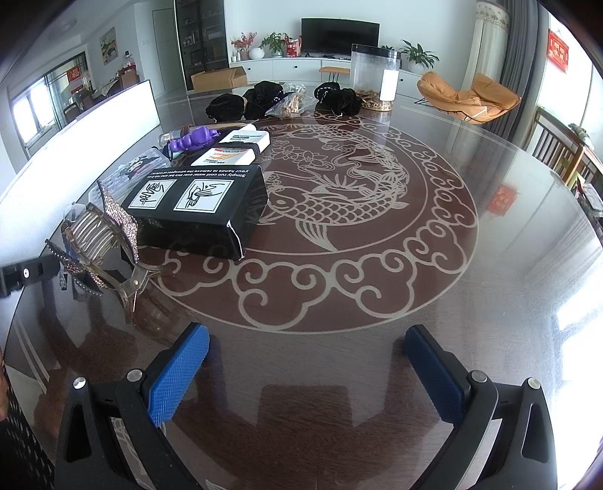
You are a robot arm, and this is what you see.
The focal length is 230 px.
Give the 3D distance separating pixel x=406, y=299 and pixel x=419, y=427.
Roughly 7.3 centimeters.
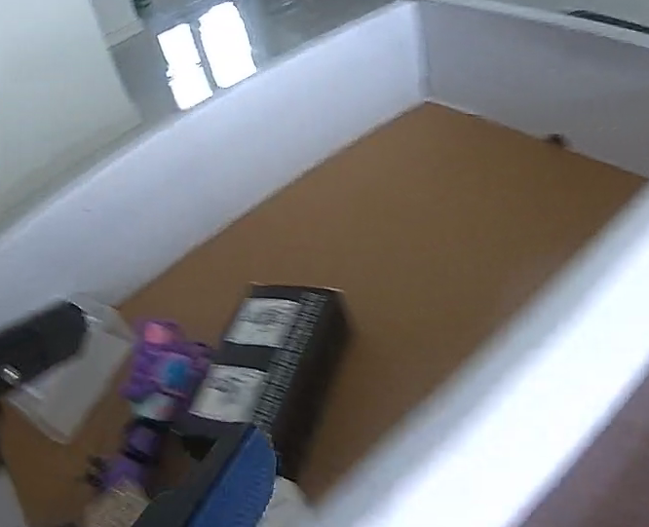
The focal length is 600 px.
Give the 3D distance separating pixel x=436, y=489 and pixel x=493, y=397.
Roughly 3.5 centimeters.
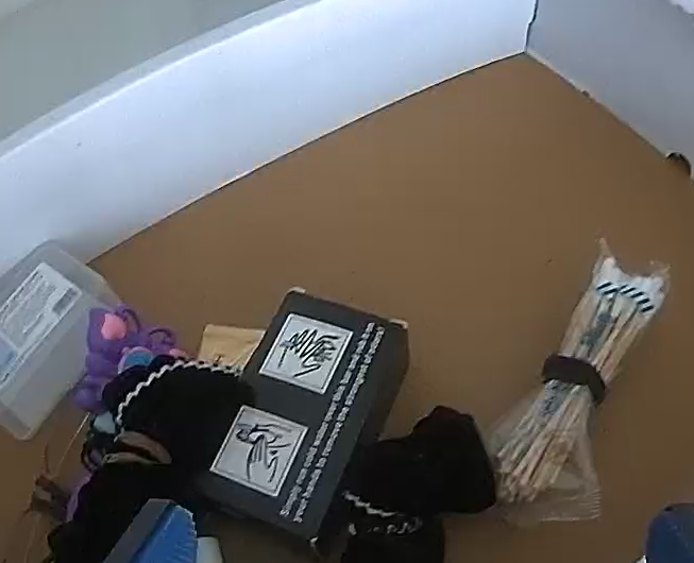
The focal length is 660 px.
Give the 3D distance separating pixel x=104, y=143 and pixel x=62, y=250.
Roughly 6.0 centimeters.
